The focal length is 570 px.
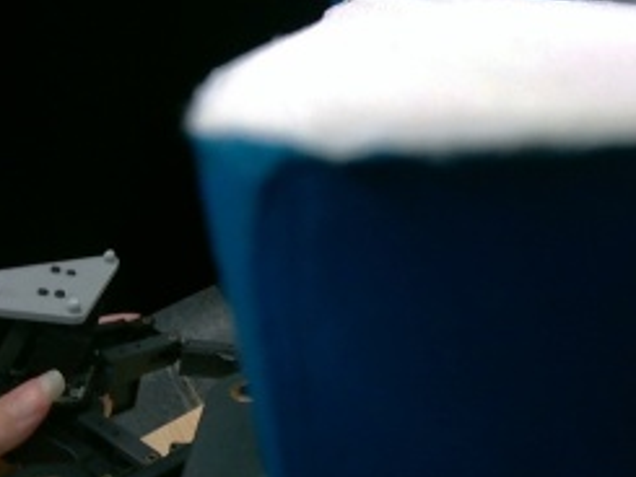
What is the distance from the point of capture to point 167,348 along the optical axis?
1.197 ft

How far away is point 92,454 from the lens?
11.06 inches

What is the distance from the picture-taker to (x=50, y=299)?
0.938 ft

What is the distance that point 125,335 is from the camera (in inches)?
14.11

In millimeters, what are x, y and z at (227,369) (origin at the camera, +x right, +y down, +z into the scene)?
(-58, 86, 376)

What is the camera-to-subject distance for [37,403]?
27.1 cm

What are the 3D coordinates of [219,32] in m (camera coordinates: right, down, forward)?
(-0.195, -0.420, 1.205)

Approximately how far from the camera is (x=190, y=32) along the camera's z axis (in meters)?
1.179

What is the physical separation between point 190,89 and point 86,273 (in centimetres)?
98.1

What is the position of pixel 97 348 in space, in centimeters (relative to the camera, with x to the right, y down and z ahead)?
(-12.0, 6.1, 32.8)

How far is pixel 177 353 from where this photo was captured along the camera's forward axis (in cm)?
37.3

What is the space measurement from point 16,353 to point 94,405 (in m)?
0.048

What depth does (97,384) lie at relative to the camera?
31.8 cm

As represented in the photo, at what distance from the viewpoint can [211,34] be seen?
1201 millimetres
